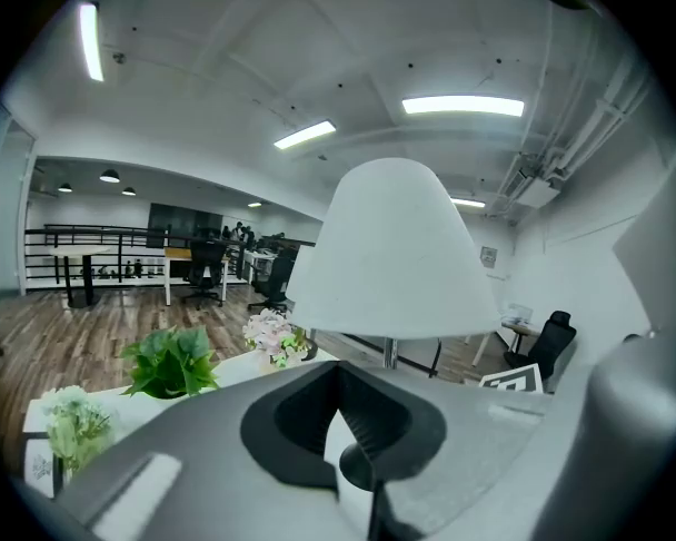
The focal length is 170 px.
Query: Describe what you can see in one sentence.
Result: A white lampshade stands in front of the gripper, with plants and flowers on a white surface to the left and an office with desks, black chairs and a wood-look floor behind.
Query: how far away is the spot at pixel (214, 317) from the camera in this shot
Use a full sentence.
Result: The distance between the camera and the spot at pixel (214, 317) comes out to 74.5 in.
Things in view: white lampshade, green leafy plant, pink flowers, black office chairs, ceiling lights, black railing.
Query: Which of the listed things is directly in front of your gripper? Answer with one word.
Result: Lampshade
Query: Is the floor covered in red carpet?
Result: No, the floor has a brown wood look.
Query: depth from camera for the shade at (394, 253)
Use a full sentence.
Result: The distance between the lens and the shade at (394, 253) is 4.2 in.
